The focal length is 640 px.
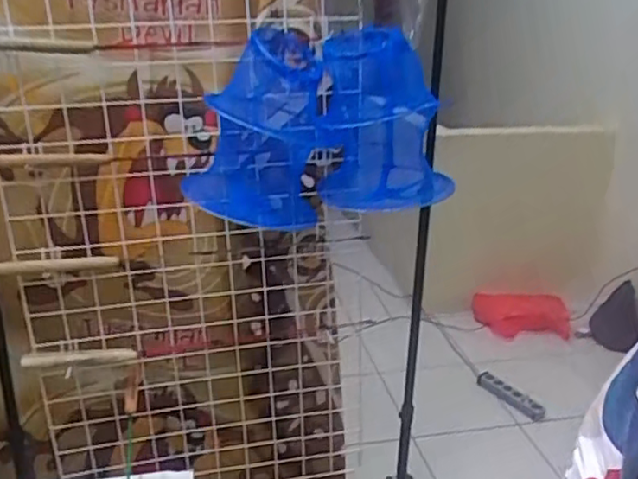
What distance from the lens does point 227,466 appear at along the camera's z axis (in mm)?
1297

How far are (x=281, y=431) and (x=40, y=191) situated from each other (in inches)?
25.74

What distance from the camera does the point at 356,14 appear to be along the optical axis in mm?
1061

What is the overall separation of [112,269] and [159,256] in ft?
0.267

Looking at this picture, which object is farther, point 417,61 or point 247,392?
point 247,392

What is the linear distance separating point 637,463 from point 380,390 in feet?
5.898

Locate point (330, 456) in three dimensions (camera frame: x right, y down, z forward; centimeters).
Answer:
(2.4, 45.3, 134.3)

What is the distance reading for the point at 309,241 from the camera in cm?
119.3

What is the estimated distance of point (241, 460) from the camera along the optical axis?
1.305 meters

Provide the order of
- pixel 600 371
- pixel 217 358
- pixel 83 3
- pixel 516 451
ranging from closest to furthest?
pixel 83 3 → pixel 217 358 → pixel 516 451 → pixel 600 371

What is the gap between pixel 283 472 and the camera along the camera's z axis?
53.06 inches

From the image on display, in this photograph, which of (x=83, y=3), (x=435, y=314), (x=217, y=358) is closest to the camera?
(x=83, y=3)

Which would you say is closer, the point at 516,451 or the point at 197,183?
the point at 197,183

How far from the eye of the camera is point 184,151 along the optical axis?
3.538 ft

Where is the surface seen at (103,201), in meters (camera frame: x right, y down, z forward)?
(-0.367, -0.064, 1.096)

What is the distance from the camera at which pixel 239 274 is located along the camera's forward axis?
1175mm

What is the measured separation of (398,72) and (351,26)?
0.120 metres

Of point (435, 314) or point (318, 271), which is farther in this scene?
point (435, 314)

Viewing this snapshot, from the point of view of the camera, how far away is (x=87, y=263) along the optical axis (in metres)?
1.079

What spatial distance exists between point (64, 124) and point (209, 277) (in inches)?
14.91

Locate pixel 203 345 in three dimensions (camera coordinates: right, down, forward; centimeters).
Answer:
(-21.3, 19.6, 119.1)

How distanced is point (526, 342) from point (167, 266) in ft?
6.603

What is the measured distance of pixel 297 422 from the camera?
51.68 inches
